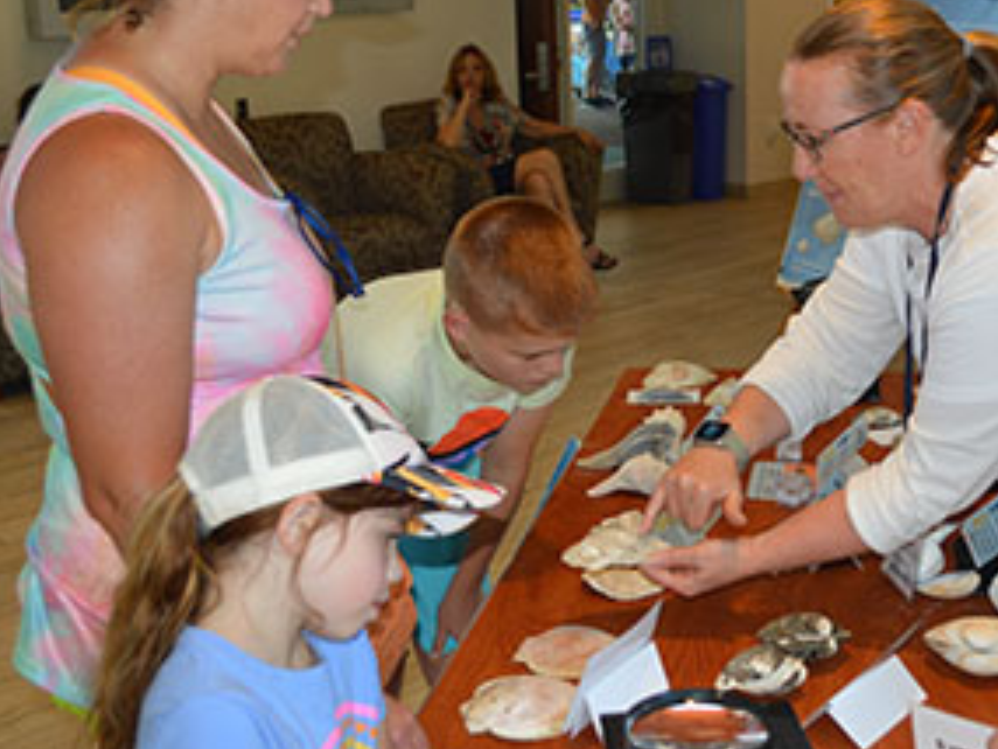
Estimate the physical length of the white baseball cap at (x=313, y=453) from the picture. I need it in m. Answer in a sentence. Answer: My estimate is 0.25 meters.
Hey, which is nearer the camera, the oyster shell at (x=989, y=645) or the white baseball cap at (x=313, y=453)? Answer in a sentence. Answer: The white baseball cap is closest.
